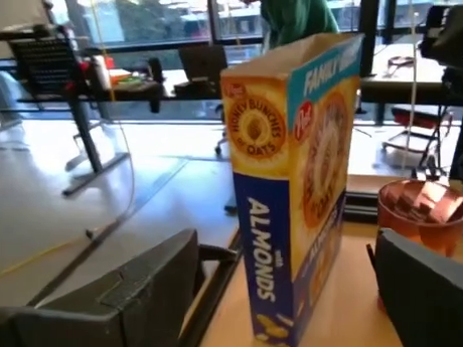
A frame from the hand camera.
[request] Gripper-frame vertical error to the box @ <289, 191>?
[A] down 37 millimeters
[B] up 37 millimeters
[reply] [A] down 37 millimeters
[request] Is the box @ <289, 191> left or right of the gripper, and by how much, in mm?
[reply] right 19 millimeters
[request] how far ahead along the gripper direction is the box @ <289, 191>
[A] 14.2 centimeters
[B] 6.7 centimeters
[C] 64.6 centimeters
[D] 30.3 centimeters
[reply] [A] 14.2 centimeters
